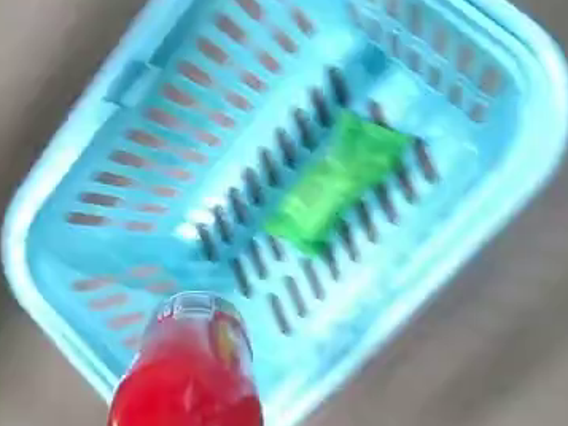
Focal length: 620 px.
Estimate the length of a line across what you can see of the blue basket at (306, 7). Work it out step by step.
Physical size ≈ 24.1 cm
Opposite edges: (111, 55), (433, 294)
Size in the image = √((433 − 111)² + (294 − 55)²) = 401 px
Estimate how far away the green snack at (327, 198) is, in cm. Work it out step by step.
Physical size ≈ 11.3 cm
Opposite edges: (295, 245), (378, 126)
Size in the image = √((378 − 295)² + (245 − 126)²) = 145 px
Distance = focal length × physical size / size in the image = 620 × 11.3 / 145 = 48.3 cm
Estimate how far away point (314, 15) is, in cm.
46.7
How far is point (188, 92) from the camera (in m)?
0.437
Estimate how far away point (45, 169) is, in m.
0.408
